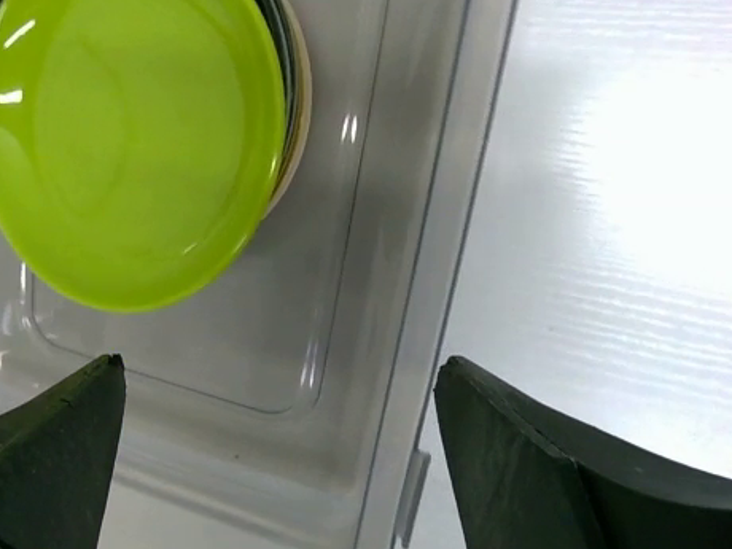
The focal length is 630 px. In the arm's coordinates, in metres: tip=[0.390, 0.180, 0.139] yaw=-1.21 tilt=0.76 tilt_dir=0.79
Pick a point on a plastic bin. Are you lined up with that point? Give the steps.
Plastic bin: at (457, 175)
Spot straight below the gripper: (403, 269)
Error right in the picture: about 0.023 m
Error up in the picture: about 0.043 m
Picture right, in the arm's axes = (cos(yaw), sin(yaw)) = (cos(-1.21), sin(-1.21)) = (0.353, -0.936)
Picture up, in the arm's axes = (-sin(yaw), cos(yaw)) = (0.936, 0.353)
Move = error right * picture right + error up * picture up = 0.023 * (0.353, -0.936) + 0.043 * (0.936, 0.353) = (0.048, -0.006) m
New position = tip + move = (0.390, 0.180) + (0.048, -0.006) = (0.438, 0.174) m
Distance to move = sqrt(0.048^2 + (-0.006)^2) = 0.048 m
Lined up (within 0.02 m)? 0.048 >= 0.02, so no
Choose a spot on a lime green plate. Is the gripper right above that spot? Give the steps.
Lime green plate: at (131, 113)
Spot straight below the gripper: (403, 269)
Error right in the picture: about -0.098 m
Error up in the picture: about 0.068 m
Picture right, in the arm's axes = (cos(yaw), sin(yaw)) = (cos(-1.21), sin(-1.21)) = (0.353, -0.936)
Picture up, in the arm's axes = (-sin(yaw), cos(yaw)) = (0.936, 0.353)
Move = error right * picture right + error up * picture up = -0.098 * (0.353, -0.936) + 0.068 * (0.936, 0.353) = (0.029, 0.116) m
New position = tip + move = (0.390, 0.180) + (0.029, 0.116) = (0.419, 0.296) m
Distance to move = sqrt(0.029^2 + 0.116^2) = 0.120 m
Lined up (within 0.02 m)? 0.120 >= 0.02, so no
